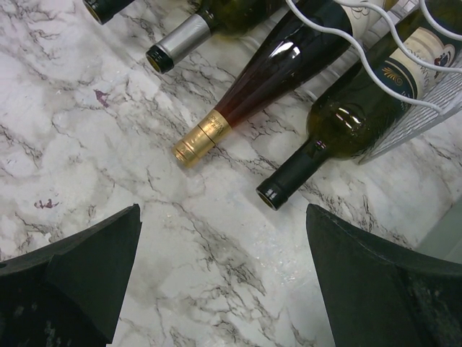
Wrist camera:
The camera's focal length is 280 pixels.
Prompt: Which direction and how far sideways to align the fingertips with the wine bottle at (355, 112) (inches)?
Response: 4.8 inches to the right

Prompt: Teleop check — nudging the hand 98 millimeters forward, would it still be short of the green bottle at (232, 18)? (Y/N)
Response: Y

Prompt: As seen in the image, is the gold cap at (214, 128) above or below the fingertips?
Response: above

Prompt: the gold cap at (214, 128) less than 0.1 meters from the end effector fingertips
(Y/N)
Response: N

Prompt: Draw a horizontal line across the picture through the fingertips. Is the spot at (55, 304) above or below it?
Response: below

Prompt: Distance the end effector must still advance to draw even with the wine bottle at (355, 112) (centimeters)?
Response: 13.4 centimeters

